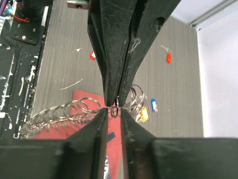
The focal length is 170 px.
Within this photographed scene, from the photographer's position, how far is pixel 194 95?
78.6cm

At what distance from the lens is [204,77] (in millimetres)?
837

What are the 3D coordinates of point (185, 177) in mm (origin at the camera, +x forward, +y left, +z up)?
(30, -12, -16)

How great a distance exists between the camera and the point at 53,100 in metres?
0.47

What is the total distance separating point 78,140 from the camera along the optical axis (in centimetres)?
7.7

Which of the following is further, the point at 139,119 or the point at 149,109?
the point at 149,109

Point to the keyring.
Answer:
(115, 110)

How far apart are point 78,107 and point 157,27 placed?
0.41 m

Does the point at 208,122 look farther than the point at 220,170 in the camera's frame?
Yes

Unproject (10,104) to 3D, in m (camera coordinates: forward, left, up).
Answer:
(0.421, 0.273, -0.038)

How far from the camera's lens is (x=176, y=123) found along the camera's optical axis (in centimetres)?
69.2

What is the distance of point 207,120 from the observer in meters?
0.78

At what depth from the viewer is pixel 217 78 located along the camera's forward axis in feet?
2.56

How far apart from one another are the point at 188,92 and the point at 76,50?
51.8 centimetres

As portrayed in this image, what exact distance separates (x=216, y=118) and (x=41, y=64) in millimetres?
733

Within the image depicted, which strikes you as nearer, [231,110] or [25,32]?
[25,32]

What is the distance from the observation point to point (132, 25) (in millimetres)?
109

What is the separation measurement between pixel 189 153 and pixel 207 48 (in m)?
0.95
